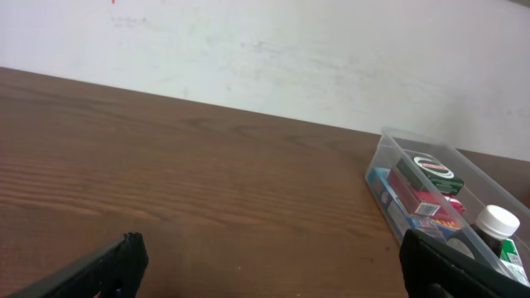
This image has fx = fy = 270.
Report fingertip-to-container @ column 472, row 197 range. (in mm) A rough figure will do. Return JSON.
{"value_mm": 429}
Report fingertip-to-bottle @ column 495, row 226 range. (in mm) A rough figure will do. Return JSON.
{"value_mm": 291}
